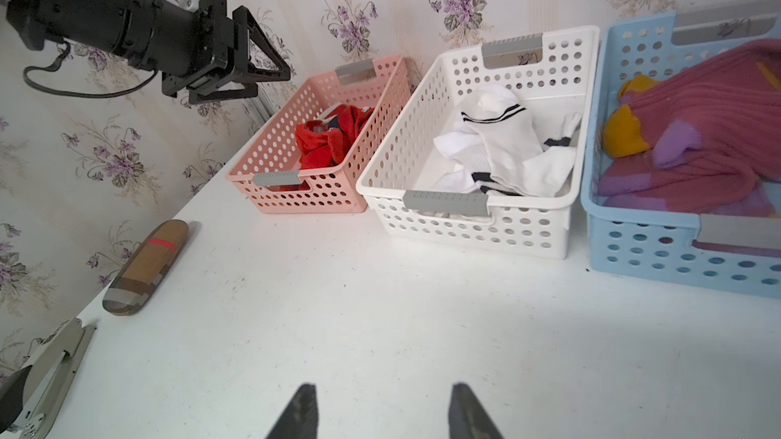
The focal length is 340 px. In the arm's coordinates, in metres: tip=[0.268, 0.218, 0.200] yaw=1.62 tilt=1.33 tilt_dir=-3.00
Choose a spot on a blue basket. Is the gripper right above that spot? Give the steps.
Blue basket: at (650, 260)
Spot straight below the gripper: below the picture
Offset right in the picture ≈ 0.157 m
Offset up in the picture ≈ 0.133 m
Picture right, in the arm's axes = (cos(yaw), sin(yaw)) = (cos(1.62), sin(1.62)) = (-0.049, 0.999)
Picture up, in the arm's axes = (-sin(yaw), cos(yaw)) = (-0.999, -0.049)
Move = offset right × picture right + offset up × picture up = 0.157 × (-0.049, 0.999) + 0.133 × (-0.999, -0.049) = (-0.141, 0.150) m
Target = tip + move = (0.268, 0.218) + (-0.141, 0.150) = (0.127, 0.368) m
Length of the move = √((-0.141)² + 0.150²) = 0.206 m
Lined up (within 0.02 m)? 0.206 ≥ 0.02, so no
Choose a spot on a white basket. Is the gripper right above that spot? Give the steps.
White basket: at (466, 227)
Spot straight below the gripper: below the picture
Offset right in the picture ≈ 0.032 m
Offset up in the picture ≈ 0.201 m
Picture right, in the arm's axes = (cos(yaw), sin(yaw)) = (cos(1.62), sin(1.62)) = (-0.049, 0.999)
Picture up, in the arm's axes = (-sin(yaw), cos(yaw)) = (-0.999, -0.049)
Move = offset right × picture right + offset up × picture up = 0.032 × (-0.049, 0.999) + 0.201 × (-0.999, -0.049) = (-0.202, 0.022) m
Target = tip + move = (0.268, 0.218) + (-0.202, 0.022) = (0.066, 0.240) m
Length of the move = √((-0.202)² + 0.022²) = 0.203 m
Lined up (within 0.02 m)? 0.203 ≥ 0.02, so no
